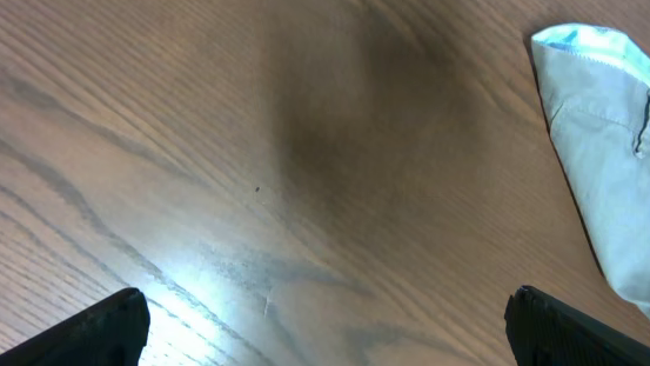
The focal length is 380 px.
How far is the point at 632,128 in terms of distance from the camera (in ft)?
1.06

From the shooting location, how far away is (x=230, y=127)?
0.28 metres

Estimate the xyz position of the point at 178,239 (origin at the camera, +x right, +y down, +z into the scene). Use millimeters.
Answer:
(-103, 40, 270)

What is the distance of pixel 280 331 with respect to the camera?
27.7 cm

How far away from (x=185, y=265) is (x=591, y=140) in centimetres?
34.2

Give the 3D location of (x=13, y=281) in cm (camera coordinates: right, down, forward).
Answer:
(-20.7, 6.5, 25.5)

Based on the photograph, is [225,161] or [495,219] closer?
[225,161]

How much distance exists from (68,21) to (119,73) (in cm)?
5.0

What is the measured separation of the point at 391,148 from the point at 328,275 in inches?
4.22

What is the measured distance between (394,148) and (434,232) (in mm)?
72

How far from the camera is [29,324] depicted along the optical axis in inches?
10.04

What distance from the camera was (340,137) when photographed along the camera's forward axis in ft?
0.95

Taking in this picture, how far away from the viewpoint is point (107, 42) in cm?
27.0

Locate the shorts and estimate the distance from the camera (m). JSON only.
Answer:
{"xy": [631, 185], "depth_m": 0.321}

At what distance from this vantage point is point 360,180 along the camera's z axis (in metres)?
0.29

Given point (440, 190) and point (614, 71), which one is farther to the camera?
point (614, 71)

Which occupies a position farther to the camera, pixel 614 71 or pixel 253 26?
pixel 614 71

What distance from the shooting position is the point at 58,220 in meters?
0.26
